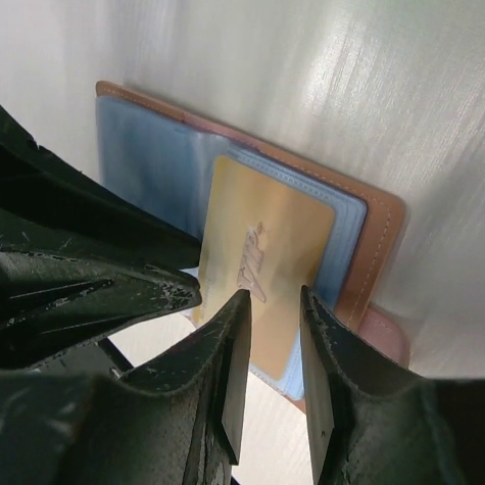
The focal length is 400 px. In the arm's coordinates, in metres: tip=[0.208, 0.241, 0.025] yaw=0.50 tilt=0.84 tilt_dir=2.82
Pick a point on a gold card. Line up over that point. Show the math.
Gold card: pixel (267, 230)
Going straight down, the gripper lands at: (291, 289)
Offset right in the image ~ -0.012 m
Offset up in the image ~ 0.022 m
Image right, in the arm's axes = (cos(yaw), sin(yaw)) = (cos(0.50), sin(0.50)) = (0.878, 0.479)
Image up, in the arm's axes = (-sin(yaw), cos(yaw)) = (-0.479, 0.878)
Move = offset right * image right + offset up * image up = -0.012 * (0.878, 0.479) + 0.022 * (-0.479, 0.878) = (-0.021, 0.014) m
Target = tip + move = (0.208, 0.241) + (-0.021, 0.014) = (0.187, 0.255) m
Length of the move = sqrt((-0.021)**2 + 0.014**2) = 0.025 m
Lined up before moving (within 0.02 m)? 0.025 >= 0.02, so no
